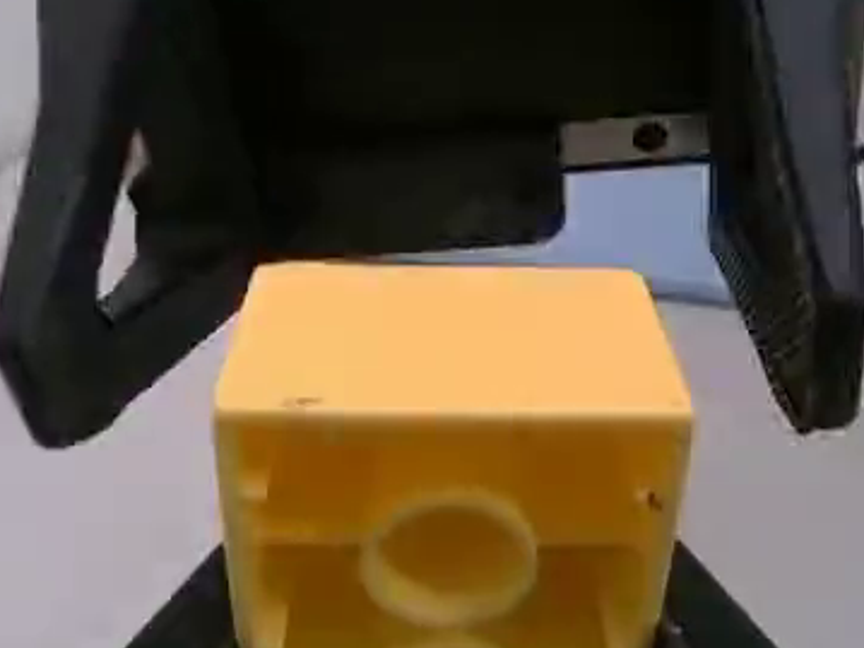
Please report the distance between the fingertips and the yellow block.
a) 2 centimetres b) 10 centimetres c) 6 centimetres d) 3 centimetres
d

